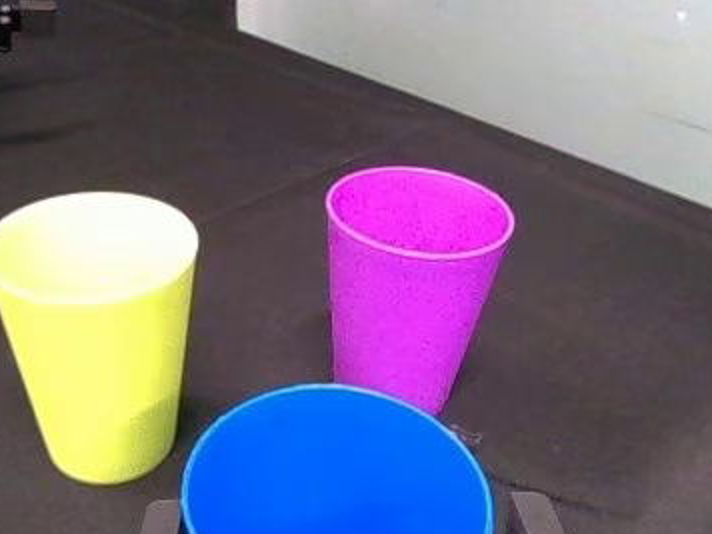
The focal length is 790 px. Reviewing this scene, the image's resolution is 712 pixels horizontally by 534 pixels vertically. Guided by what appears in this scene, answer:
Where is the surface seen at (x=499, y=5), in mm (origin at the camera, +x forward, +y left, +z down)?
(824, -145, -268)

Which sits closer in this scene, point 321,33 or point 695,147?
point 695,147

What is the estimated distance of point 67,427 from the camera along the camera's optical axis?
0.239 m

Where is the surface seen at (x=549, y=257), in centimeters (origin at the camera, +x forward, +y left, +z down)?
(41.4, -9.9, -0.5)

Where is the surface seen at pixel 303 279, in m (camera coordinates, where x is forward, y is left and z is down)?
(0.376, 0.026, 0.006)

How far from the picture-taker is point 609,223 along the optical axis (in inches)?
17.85

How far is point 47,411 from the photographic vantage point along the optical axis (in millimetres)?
237

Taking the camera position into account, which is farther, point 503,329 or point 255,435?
point 503,329

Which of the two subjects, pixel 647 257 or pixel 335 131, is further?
pixel 335 131

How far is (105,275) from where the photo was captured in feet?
0.857

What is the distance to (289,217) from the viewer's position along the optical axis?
424 millimetres

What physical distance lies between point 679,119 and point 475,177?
339 mm

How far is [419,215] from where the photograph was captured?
30.7cm

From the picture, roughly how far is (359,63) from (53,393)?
81.0 centimetres

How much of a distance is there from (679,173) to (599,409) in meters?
0.498

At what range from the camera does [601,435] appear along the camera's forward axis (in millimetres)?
305

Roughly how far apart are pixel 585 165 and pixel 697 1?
0.278m

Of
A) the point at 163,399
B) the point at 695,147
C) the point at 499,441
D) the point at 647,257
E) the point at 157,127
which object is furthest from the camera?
the point at 695,147

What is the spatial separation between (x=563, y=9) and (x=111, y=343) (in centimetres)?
67.7

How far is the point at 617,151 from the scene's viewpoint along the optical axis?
78.6cm

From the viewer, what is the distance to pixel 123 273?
0.858 ft

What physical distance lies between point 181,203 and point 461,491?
0.948ft

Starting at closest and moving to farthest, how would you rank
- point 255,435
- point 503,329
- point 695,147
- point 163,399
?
1. point 255,435
2. point 163,399
3. point 503,329
4. point 695,147
